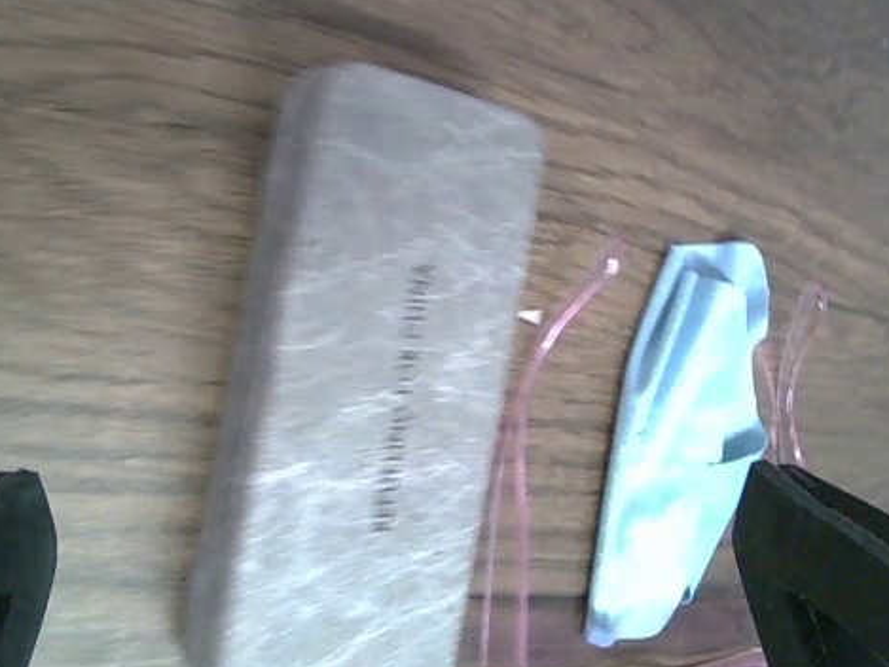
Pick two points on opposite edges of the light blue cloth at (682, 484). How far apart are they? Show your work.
True span ≈ 14.5 cm
Endpoints: (658, 631), (723, 244)
Span in pixels = √((723 − 658)² + (631 − 244)²) = 392 px
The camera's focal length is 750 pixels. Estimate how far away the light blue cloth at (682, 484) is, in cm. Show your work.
Distance = focal length × true span / span in pixels = 750 × 14.5 / 392 = 27.7 cm
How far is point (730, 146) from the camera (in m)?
0.282
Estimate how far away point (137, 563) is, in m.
0.191
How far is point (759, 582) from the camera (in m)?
0.091
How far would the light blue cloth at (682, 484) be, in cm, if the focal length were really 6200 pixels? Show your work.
Distance = focal length × true span / span in pixels = 6200 × 14.5 / 392 = 229.3 cm
